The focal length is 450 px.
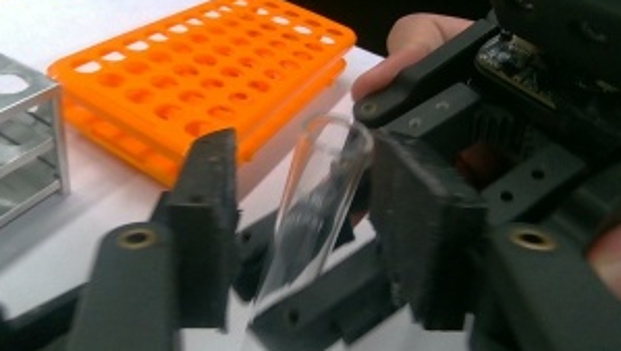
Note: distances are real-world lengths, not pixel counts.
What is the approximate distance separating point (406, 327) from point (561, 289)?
19.6cm

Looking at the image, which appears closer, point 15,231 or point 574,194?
point 574,194

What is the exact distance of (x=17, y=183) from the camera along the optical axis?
219 millimetres

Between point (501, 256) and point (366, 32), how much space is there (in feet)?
3.688

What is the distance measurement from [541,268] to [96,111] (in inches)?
9.60

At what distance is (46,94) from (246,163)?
0.143 meters

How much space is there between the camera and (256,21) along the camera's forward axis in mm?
376

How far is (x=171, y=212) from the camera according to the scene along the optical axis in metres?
0.075

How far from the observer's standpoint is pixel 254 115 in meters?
0.276

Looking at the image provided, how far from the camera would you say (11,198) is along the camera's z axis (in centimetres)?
21.8

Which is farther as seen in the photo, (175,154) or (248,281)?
(175,154)

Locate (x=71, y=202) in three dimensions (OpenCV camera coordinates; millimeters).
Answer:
(-138, 16, 248)

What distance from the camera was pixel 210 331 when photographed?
21.5 cm

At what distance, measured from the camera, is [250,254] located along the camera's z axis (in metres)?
0.130

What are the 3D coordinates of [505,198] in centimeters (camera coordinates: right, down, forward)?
(4.8, 0.6, 11.8)

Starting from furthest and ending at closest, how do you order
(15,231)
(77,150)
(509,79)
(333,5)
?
(333,5) → (77,150) → (15,231) → (509,79)

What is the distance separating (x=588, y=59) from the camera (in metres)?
0.125

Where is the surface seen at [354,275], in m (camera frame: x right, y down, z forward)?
(0.011, 0.025, 0.118)

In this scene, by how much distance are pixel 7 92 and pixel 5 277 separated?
89mm

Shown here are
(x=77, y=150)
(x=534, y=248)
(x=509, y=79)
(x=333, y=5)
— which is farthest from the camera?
(x=333, y=5)

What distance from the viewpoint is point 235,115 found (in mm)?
271
